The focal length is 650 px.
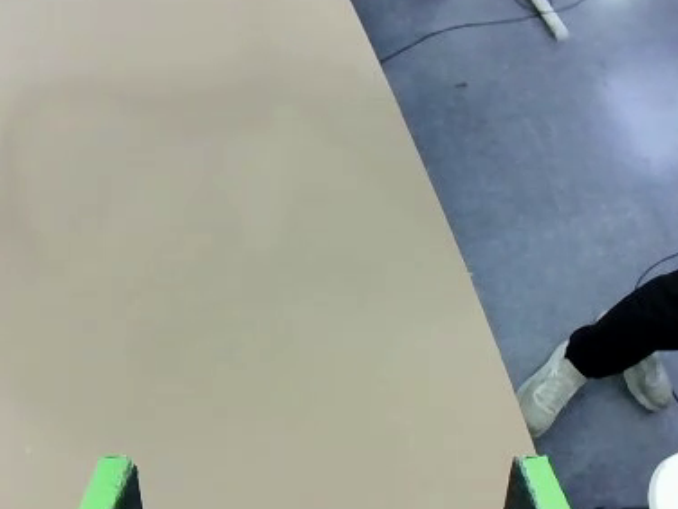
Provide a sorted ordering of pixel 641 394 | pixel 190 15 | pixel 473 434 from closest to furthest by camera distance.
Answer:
1. pixel 473 434
2. pixel 190 15
3. pixel 641 394

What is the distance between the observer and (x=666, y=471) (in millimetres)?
656

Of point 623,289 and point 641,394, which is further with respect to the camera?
point 623,289

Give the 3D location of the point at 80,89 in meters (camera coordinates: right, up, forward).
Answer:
(-0.324, 0.214, 0.769)

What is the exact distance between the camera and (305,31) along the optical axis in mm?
864

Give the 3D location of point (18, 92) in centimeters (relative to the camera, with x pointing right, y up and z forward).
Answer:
(-40.7, 21.4, 75.7)

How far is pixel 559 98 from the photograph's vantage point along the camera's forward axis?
2126mm

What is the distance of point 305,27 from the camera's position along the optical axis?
2.842ft

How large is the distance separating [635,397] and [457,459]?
126.6 cm

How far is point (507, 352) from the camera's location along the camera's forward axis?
1.665m

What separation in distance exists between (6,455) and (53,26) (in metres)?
0.581

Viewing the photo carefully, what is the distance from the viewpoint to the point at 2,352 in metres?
0.606

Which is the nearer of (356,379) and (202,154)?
(356,379)

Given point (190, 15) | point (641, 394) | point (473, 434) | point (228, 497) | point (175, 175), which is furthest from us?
point (641, 394)

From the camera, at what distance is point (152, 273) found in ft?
2.199

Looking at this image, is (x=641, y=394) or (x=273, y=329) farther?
(x=641, y=394)

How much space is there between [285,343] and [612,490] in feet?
4.180

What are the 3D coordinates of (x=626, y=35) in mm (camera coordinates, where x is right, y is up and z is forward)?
(1153, 889, 2361)

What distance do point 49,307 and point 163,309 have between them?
0.123 meters

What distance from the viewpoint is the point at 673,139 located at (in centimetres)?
213.0

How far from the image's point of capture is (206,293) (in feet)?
2.195

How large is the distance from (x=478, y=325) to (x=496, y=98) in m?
1.547

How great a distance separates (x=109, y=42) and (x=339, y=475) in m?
0.622
